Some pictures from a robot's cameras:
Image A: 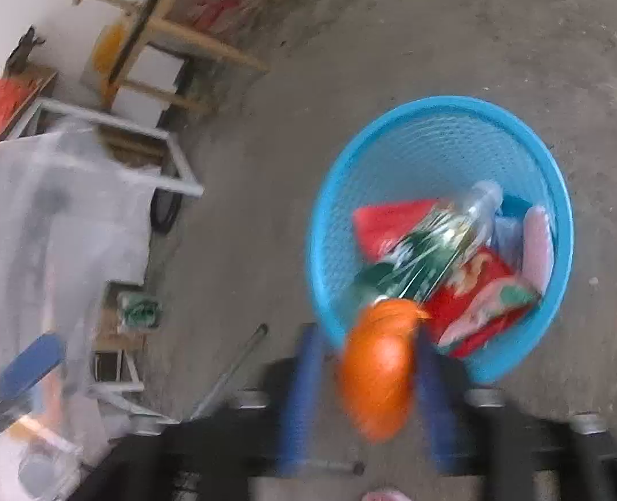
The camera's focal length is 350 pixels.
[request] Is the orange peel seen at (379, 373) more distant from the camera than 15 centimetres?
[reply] No.
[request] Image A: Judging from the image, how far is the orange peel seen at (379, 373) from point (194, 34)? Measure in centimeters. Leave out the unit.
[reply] 95.5
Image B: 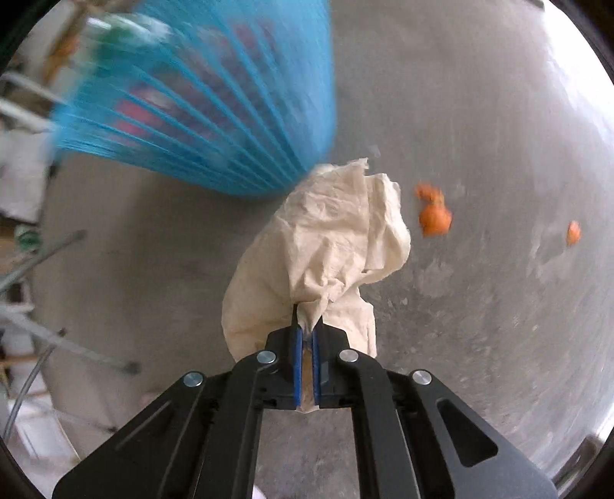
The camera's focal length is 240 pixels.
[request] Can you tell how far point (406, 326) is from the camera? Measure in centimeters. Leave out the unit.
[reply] 18.5
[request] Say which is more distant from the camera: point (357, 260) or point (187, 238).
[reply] point (187, 238)
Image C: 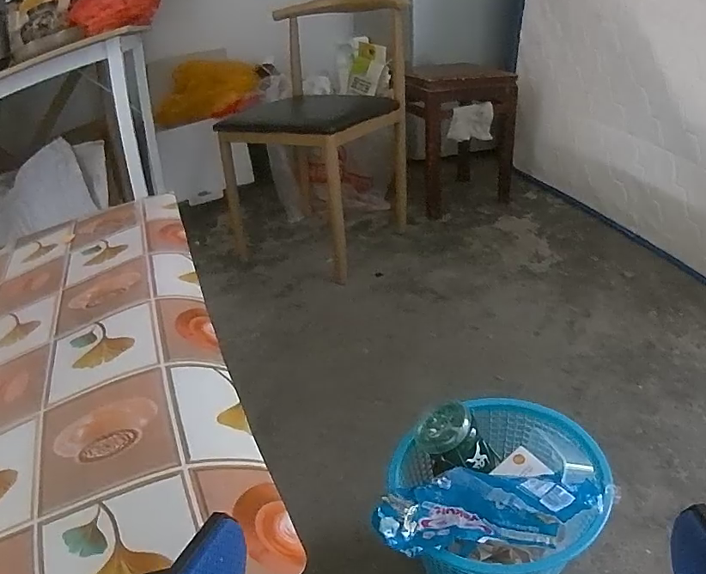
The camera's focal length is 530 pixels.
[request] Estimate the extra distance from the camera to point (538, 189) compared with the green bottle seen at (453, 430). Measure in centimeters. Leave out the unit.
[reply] 122.4
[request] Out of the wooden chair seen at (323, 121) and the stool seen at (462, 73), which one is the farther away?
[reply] stool
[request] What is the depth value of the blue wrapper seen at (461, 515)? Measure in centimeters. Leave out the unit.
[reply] 48.4
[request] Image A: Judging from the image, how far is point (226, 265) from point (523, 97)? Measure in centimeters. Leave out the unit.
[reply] 78.3
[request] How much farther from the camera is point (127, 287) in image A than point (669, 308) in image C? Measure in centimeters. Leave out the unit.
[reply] 41.1
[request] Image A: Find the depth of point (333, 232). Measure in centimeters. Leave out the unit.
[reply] 34.7
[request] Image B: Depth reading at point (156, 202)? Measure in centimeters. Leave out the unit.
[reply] 26.6
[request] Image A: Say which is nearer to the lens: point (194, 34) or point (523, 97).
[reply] point (523, 97)
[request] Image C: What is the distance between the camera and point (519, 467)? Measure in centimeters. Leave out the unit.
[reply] 54.8
